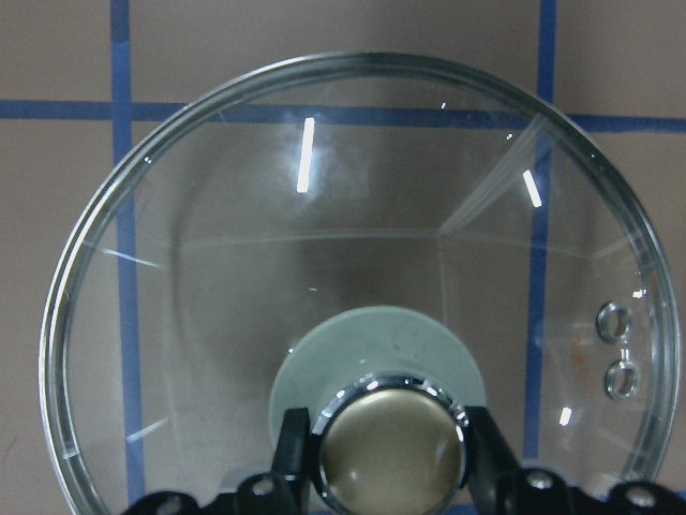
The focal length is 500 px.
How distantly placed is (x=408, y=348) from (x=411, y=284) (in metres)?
0.13

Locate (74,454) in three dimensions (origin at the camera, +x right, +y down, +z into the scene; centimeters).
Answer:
(-10.0, 7.3, 18.1)

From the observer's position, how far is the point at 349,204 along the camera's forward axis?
272 millimetres

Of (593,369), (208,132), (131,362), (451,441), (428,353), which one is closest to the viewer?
(451,441)

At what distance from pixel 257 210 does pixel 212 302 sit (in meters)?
0.06

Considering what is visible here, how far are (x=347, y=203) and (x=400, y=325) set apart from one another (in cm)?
12.3

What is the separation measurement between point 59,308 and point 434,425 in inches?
5.30

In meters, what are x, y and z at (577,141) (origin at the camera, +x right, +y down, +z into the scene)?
(0.090, -0.046, 0.195)

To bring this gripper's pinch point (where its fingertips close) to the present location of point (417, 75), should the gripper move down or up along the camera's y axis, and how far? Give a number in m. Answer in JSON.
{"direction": "up", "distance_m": 0.128}

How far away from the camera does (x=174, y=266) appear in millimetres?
276

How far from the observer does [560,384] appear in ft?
1.01

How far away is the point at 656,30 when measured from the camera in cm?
28.9

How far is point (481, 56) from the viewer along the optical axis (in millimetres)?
282

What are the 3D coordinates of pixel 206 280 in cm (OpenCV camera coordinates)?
(-7.9, 1.3, 27.7)

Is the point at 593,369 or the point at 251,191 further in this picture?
the point at 593,369

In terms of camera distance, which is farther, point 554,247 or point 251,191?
point 554,247

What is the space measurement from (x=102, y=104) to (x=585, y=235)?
286 mm

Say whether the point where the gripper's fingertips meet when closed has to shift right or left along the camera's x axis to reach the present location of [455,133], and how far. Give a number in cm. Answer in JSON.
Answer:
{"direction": "right", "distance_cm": 4.7}

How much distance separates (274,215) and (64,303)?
0.12 m

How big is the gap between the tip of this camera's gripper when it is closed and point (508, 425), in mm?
179

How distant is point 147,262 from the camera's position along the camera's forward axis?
277 mm

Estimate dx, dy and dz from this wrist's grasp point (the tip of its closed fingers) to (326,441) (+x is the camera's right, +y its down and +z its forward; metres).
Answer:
(-0.018, -0.009, -0.027)

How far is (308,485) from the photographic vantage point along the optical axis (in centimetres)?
14.0

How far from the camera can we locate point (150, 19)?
0.863 ft

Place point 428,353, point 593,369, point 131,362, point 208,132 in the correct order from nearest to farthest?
point 428,353
point 208,132
point 131,362
point 593,369

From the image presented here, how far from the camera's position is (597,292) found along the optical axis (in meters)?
0.30

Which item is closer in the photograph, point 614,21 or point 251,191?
point 251,191
